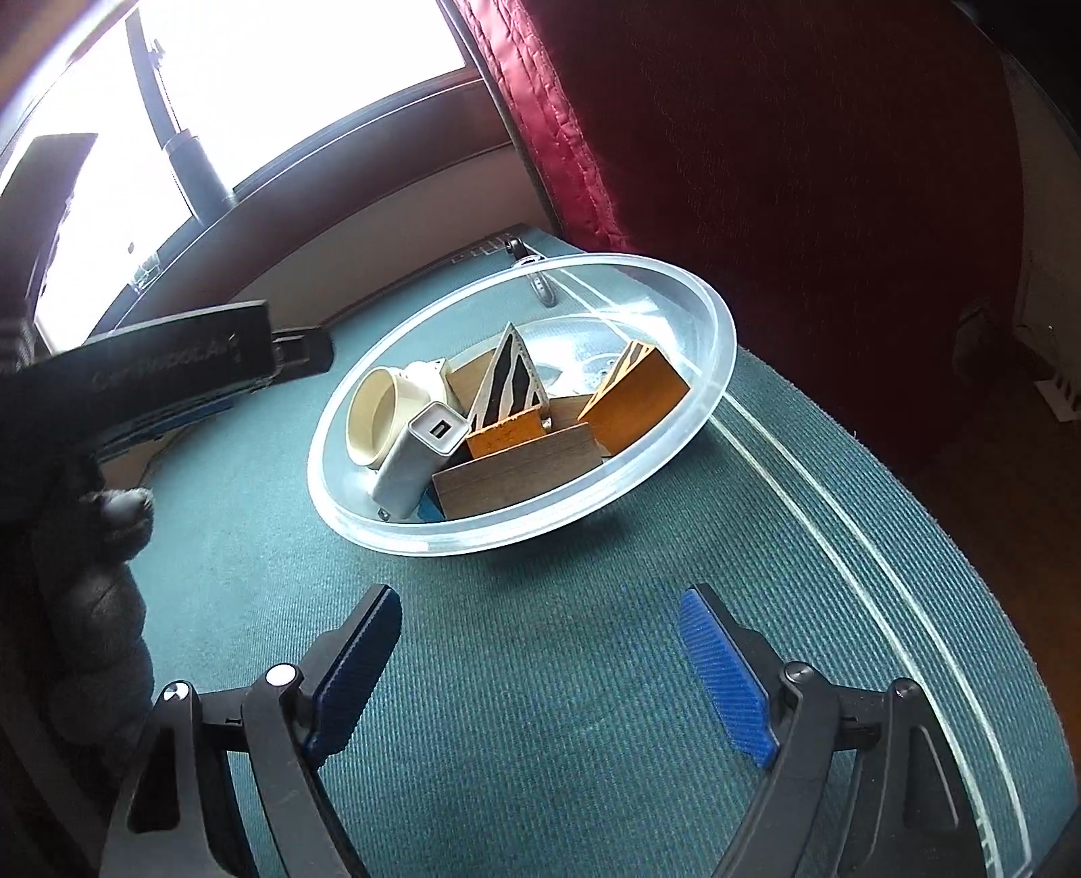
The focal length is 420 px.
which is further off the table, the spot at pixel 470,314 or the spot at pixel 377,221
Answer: The spot at pixel 377,221
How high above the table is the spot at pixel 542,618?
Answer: 0.0 inches
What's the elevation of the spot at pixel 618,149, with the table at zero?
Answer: 3.7 inches
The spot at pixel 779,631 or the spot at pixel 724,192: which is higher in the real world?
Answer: The spot at pixel 724,192
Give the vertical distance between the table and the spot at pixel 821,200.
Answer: 0.7 inches
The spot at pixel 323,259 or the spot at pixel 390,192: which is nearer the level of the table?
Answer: The spot at pixel 323,259
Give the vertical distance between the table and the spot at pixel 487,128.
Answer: 6.0 inches
